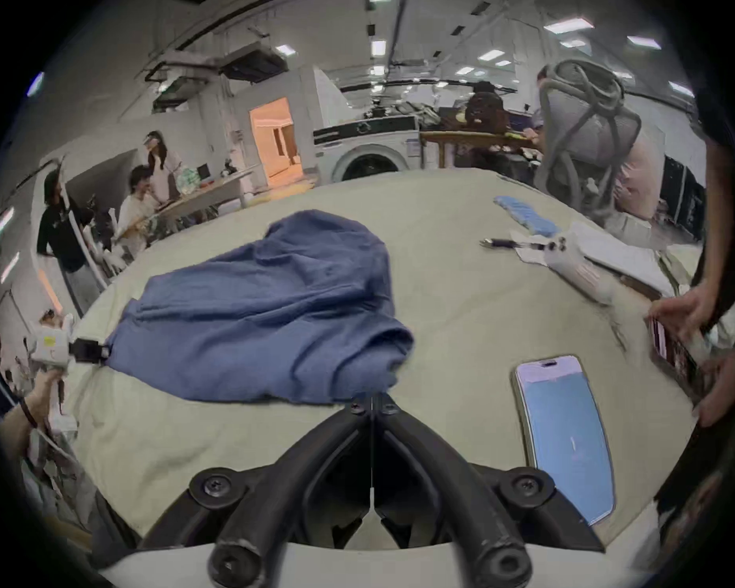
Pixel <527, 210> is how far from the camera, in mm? Roughly 389 mm.
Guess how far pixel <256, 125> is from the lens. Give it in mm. Maybe 4399 mm.
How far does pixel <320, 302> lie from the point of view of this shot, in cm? It's roughly 22.9 cm from the lens.
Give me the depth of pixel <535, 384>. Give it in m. It's 0.135 m away.
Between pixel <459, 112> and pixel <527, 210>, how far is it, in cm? Estimated: 107.4 cm.
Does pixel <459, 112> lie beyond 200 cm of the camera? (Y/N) N
